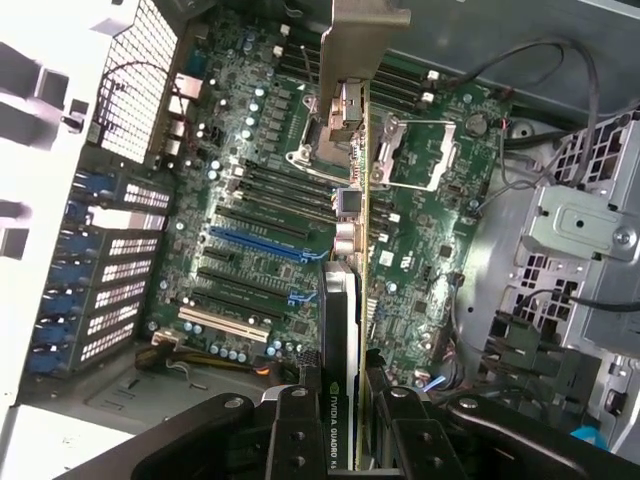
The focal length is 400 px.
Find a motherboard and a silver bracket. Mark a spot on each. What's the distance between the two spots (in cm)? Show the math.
Motherboard: at (261, 175), depth ≈ 37.2 cm
Silver bracket: at (572, 222), depth ≈ 30.2 cm
Gap across the image ≈ 25.5 cm
Depth gap = 37.2 − 30.2 = 7.0 cm
Distance = √(gap across the image² + depth gap²) = √(25.5² + 7.0²) = 26.4 cm
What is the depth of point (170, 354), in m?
0.338
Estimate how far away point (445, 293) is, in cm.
38.2
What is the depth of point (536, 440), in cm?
8.6
